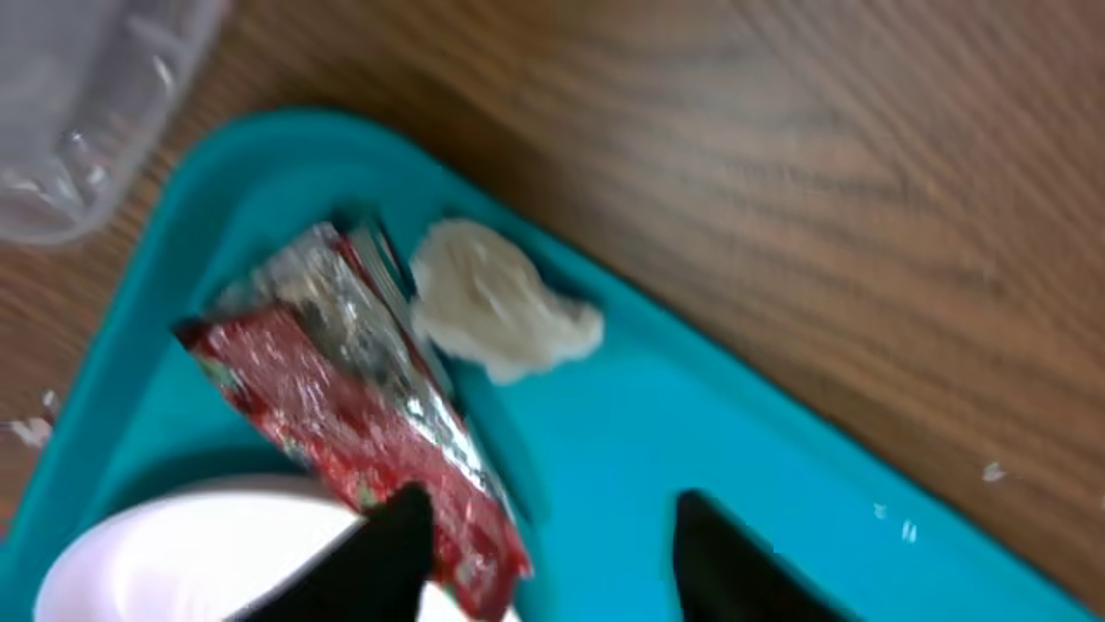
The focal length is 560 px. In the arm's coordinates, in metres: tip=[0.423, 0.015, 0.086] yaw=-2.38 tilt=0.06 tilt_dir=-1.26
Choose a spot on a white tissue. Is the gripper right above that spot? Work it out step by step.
White tissue: at (489, 311)
Where the gripper would land: (545, 346)
Gap right in the picture ≈ -0.014 m
Gap up in the picture ≈ 0.011 m
Picture right, in the arm's axes = (cos(yaw), sin(yaw)) = (cos(-2.38), sin(-2.38)) = (-0.724, -0.690)
Picture up, in the arm's axes = (-sin(yaw), cos(yaw)) = (0.690, -0.724)
Move = gap right * picture right + gap up * picture up = -0.014 * (-0.724, -0.690) + 0.011 * (0.690, -0.724) = (0.018, 0.002) m
Goal = tip + move = (0.423, 0.015) + (0.018, 0.002) = (0.441, 0.017) m
Distance to move = sqrt(0.018^2 + 0.002^2) = 0.018 m
Lined up (within 0.02 m)? 0.018 < 0.02, so yes
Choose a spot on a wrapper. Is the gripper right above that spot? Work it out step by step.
Wrapper: at (313, 360)
Where the gripper would land: (545, 346)
Gap right in the picture ≈ -0.063 m
Gap up in the picture ≈ -0.004 m
Picture right, in the arm's axes = (cos(yaw), sin(yaw)) = (cos(-2.38), sin(-2.38)) = (-0.724, -0.690)
Picture up, in the arm's axes = (-sin(yaw), cos(yaw)) = (0.690, -0.724)
Move = gap right * picture right + gap up * picture up = -0.063 * (-0.724, -0.690) + (-0.004) * (0.690, -0.724) = (0.043, 0.046) m
Goal = tip + move = (0.423, 0.015) + (0.043, 0.046) = (0.466, 0.061) m
Distance to move = sqrt(0.043^2 + 0.046^2) = 0.063 m
Lined up (within 0.02 m)? 0.063 >= 0.02, so no
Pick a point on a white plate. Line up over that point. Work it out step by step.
White plate: at (194, 553)
Where the gripper would land: (545, 346)
Gap right in the picture ≈ -0.131 m
Gap up in the picture ≈ -0.096 m
Picture right, in the arm's axes = (cos(yaw), sin(yaw)) = (cos(-2.38), sin(-2.38)) = (-0.724, -0.690)
Picture up, in the arm's axes = (-sin(yaw), cos(yaw)) = (0.690, -0.724)
Move = gap right * picture right + gap up * picture up = -0.131 * (-0.724, -0.690) + (-0.096) * (0.690, -0.724) = (0.029, 0.160) m
Goal = tip + move = (0.423, 0.015) + (0.029, 0.160) = (0.452, 0.175) m
Distance to move = sqrt(0.029^2 + 0.160^2) = 0.163 m
Lined up to begin with (within 0.02 m)? 0.163 >= 0.02, so no
